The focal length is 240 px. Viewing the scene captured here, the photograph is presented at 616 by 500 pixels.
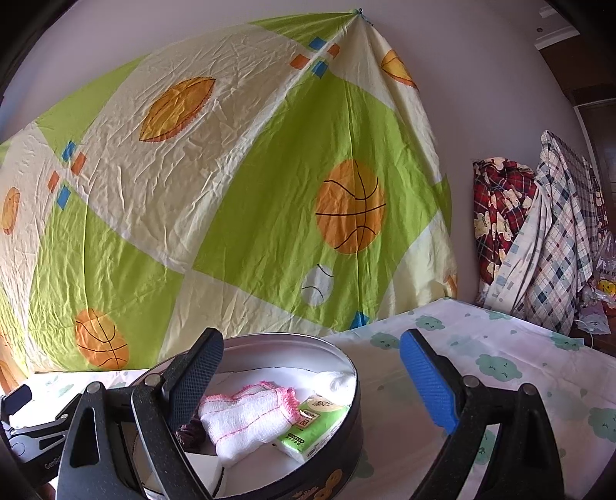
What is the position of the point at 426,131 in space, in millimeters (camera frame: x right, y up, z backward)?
(233, 269, -381)

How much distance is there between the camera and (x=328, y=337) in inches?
16.09

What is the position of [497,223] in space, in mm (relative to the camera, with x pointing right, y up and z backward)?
(438, 97, -421)

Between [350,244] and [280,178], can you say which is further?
[350,244]

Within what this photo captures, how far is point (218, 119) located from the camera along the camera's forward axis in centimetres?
32.0

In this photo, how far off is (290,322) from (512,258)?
506 mm

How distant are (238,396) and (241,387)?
0.147 ft

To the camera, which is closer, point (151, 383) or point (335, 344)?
point (151, 383)

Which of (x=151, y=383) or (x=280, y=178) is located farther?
(x=280, y=178)

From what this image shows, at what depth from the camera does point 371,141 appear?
0.391 m

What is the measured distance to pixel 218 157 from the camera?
333 millimetres

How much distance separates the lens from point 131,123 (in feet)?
0.904

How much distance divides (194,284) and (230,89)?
13.79 inches

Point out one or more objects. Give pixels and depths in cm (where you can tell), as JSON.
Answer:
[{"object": "tablecloth", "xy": [501, 365], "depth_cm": 20.1}, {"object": "green tissue pack", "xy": [312, 427], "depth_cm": 16.8}, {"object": "tin", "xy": [347, 408]}]

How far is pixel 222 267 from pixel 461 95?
0.753 meters

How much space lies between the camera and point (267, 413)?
0.601ft

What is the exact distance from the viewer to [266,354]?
1.070 feet

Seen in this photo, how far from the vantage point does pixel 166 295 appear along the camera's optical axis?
0.345 metres
